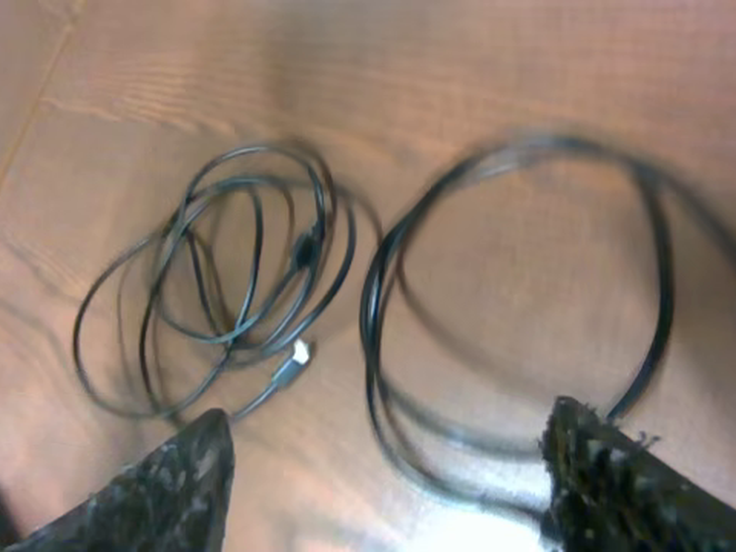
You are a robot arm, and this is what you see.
**Camera-wise, the spot at pixel [16, 459] or the spot at pixel [612, 284], which is closer?**
the spot at pixel [612, 284]

**Is the spot at pixel [187, 496] farther from the camera than the spot at pixel [404, 417], or is it the other way around?**
the spot at pixel [404, 417]

**Estimate how far from the lens the spot at pixel [673, 40] is.**
217 millimeters

**ok so the spot at pixel [331, 417] and the spot at pixel [212, 367], which one is further away from the camera in this shot**
the spot at pixel [212, 367]

**What's the distance between the spot at pixel [187, 496] and the spot at pixel [673, 40]?**
257 millimeters

